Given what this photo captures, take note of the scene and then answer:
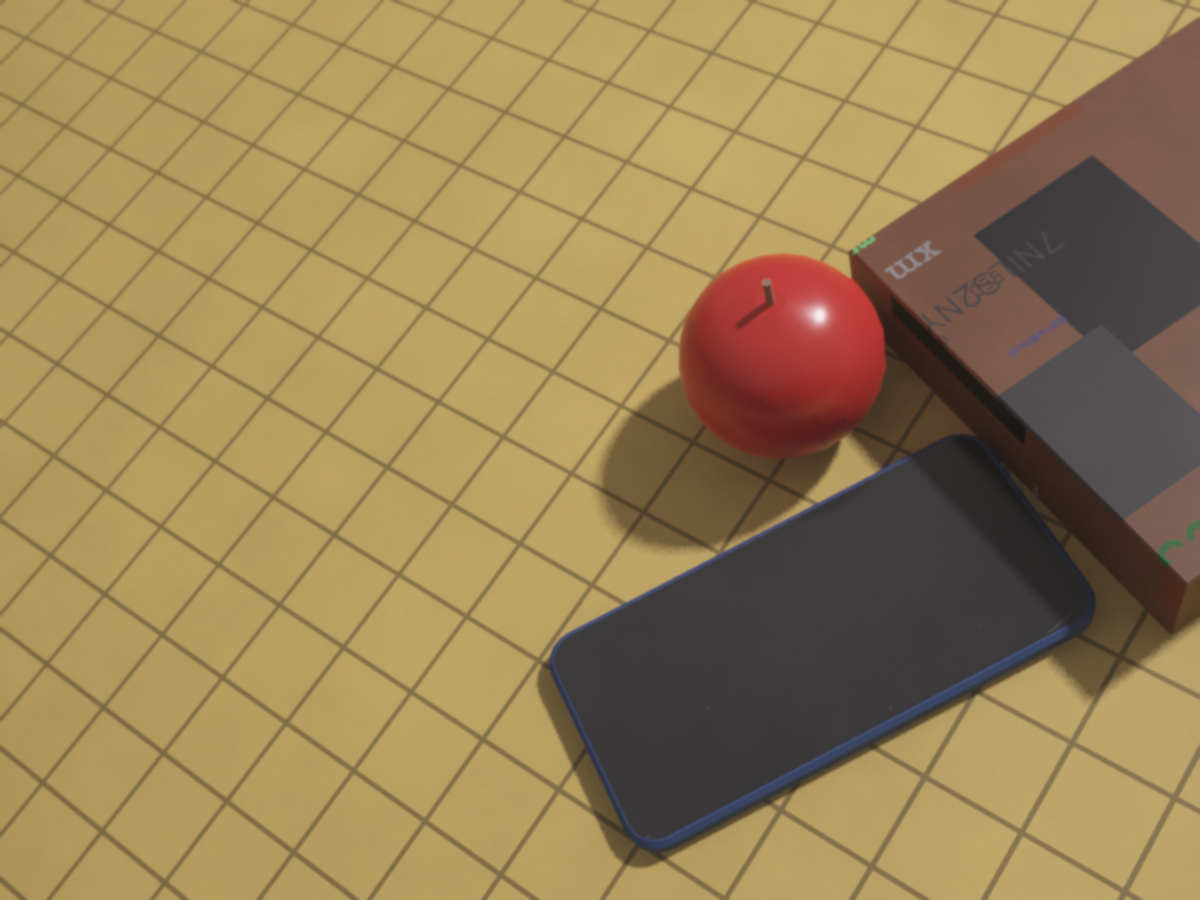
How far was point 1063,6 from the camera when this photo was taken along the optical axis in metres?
0.516

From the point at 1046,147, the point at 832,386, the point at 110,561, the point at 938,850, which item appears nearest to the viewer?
the point at 938,850

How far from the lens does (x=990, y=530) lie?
0.417 metres

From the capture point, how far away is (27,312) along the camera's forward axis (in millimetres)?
552

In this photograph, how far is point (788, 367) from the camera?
40.7 cm

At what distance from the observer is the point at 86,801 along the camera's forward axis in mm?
446

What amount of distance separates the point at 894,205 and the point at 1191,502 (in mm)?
156

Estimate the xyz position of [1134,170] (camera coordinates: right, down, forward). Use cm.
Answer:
(16.1, -8.4, 43.5)

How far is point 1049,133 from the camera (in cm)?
44.8

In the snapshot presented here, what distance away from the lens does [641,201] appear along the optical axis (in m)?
0.514

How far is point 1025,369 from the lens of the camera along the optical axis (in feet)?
1.346

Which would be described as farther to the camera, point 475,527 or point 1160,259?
point 475,527

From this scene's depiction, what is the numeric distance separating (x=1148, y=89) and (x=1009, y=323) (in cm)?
9.6

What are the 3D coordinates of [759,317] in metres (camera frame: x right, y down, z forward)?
(0.045, -0.038, 0.411)

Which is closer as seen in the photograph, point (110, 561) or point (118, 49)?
point (110, 561)

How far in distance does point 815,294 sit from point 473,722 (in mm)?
161

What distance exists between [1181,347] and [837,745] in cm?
14.7
